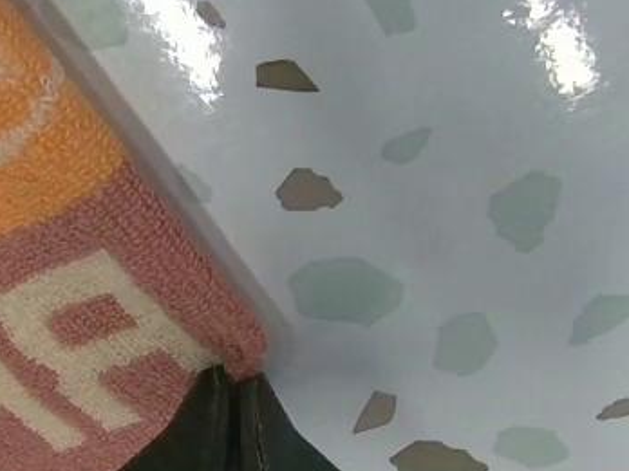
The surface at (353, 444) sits 15.7 cm from the camera.
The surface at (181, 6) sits 11.0 cm from the camera.
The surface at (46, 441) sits 15.1 cm from the camera.
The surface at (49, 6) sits 11.1 cm from the camera.
